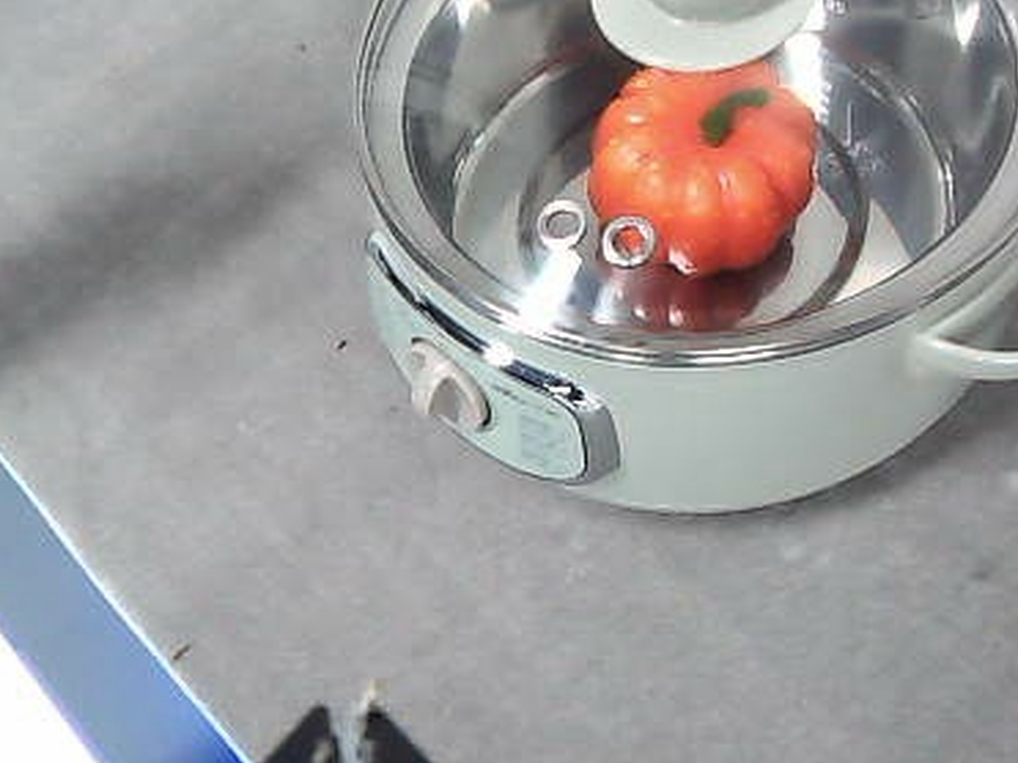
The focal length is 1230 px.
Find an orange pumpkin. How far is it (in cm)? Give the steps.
Position in the image: (698, 152)
Opposite edges: (591, 168), (810, 168)
Size in the image = 810 − 591 = 219 px
Real size ≈ 7.7 cm
Depth = focal length × real size ÷ size in the image = 1230 × 7.7 ÷ 219 = 43.2 cm
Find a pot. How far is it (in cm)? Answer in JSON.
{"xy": [637, 385], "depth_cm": 39.3}
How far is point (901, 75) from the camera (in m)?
0.48
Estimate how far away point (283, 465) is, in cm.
54.9
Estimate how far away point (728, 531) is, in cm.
49.3
